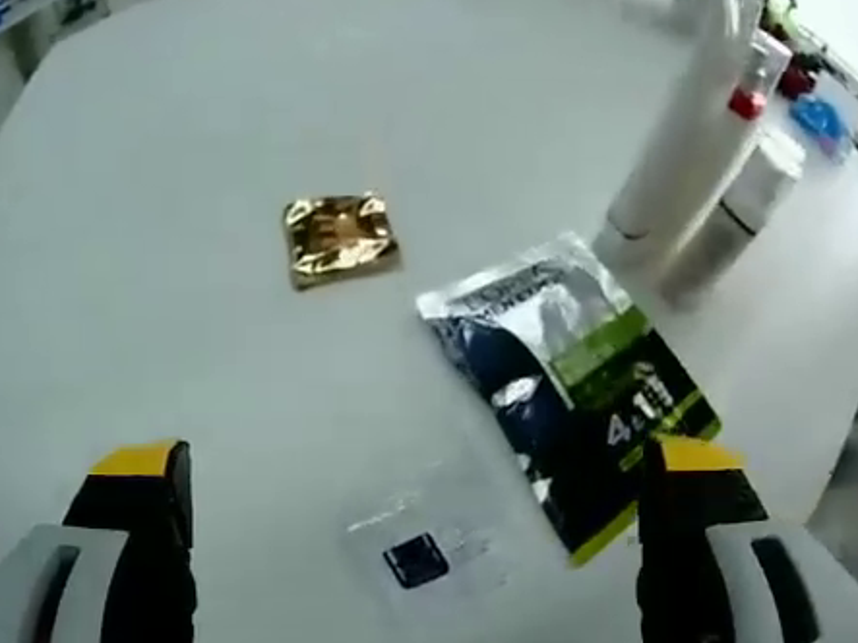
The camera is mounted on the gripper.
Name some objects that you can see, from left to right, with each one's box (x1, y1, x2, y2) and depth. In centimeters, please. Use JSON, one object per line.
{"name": "gold foil packet", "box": [283, 194, 399, 291], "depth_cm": 23.9}
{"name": "black green foil pouch", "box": [416, 234, 720, 566], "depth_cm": 19.1}

